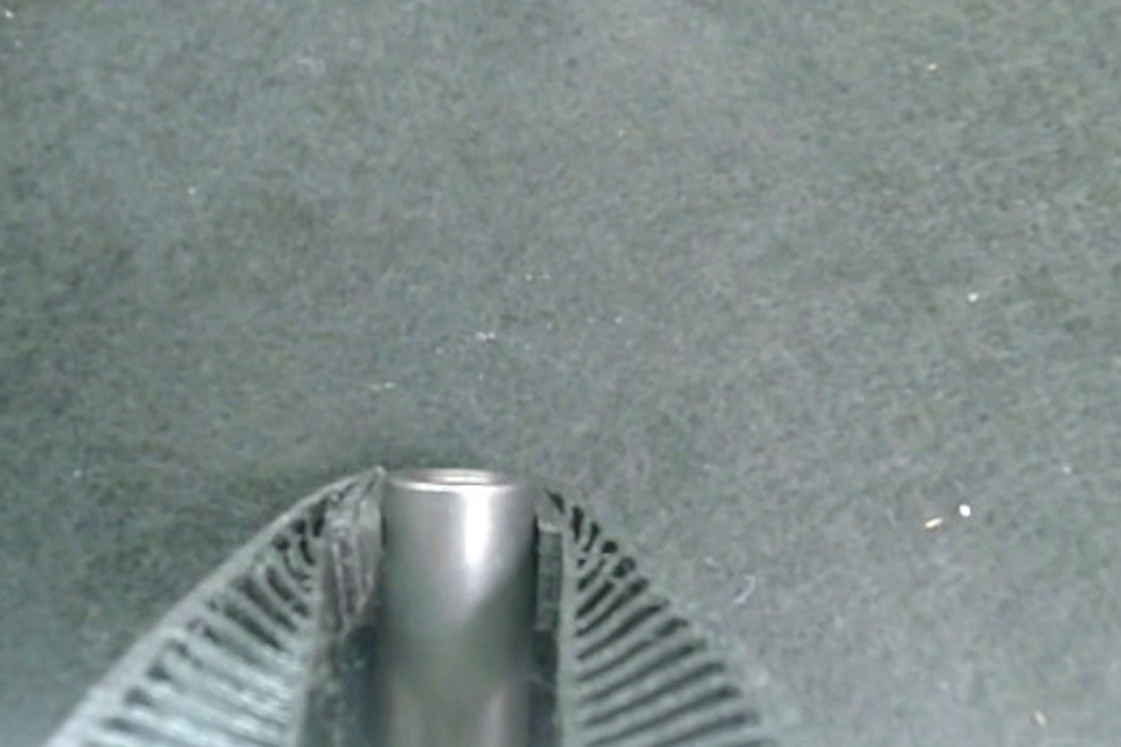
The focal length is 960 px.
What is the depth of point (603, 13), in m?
0.14
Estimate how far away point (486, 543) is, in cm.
11.1
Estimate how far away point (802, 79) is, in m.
0.14
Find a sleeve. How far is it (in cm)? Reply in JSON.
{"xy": [456, 645], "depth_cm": 10.9}
